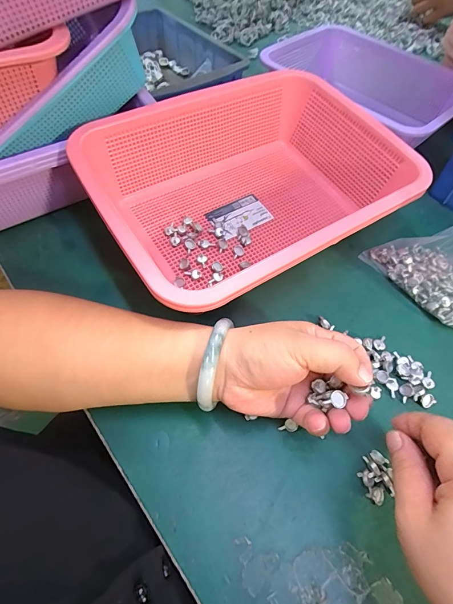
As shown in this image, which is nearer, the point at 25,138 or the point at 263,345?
the point at 263,345

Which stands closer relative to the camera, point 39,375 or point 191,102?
point 39,375

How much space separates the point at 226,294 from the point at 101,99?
0.254 m

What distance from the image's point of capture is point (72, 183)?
13.84 inches

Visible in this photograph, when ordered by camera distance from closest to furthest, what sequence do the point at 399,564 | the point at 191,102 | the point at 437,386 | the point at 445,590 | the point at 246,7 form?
the point at 445,590 → the point at 399,564 → the point at 437,386 → the point at 191,102 → the point at 246,7

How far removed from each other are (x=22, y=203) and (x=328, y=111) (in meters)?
0.356

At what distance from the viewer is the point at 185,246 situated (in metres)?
0.349

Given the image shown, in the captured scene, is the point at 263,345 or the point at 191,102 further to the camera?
the point at 191,102

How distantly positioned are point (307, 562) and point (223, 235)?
28.7 centimetres

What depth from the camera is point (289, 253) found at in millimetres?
263

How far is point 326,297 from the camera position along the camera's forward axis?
1.127 feet

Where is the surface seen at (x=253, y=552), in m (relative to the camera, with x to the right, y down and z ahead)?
(0.018, 0.171, 0.228)

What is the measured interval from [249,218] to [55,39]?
22.8 centimetres

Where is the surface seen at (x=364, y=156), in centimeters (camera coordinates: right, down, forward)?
(15.6, -16.4, 37.7)

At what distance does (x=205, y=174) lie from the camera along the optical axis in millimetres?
408

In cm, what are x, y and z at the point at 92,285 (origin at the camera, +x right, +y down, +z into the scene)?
(-13.7, -1.7, 34.1)

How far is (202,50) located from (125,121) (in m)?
0.291

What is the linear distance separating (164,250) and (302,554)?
280 mm

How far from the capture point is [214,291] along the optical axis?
0.789ft

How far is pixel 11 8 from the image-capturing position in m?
0.243

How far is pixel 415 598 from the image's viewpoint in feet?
0.717

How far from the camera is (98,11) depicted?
28.1 cm

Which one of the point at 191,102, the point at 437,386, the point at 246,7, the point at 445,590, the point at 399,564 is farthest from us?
the point at 246,7
